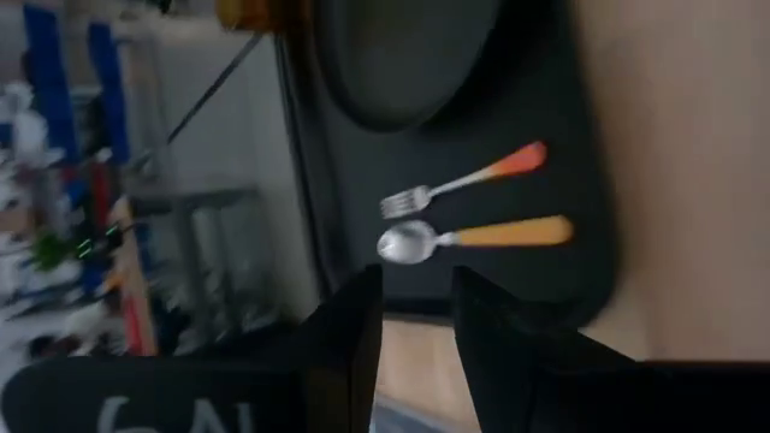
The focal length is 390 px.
How far do I shift left or right to line up with the spoon at pixel x=468, y=235? [cm] Answer in a sentence.
The left-right offset of the spoon at pixel x=468, y=235 with respect to the end effector is 5.9 cm to the right.

How much does the wrist need to advance for the fingertips to be even with the spoon at pixel x=468, y=235? [cm] Answer in a sentence.
To be level with the spoon at pixel x=468, y=235, the gripper must still advance 21.8 cm.

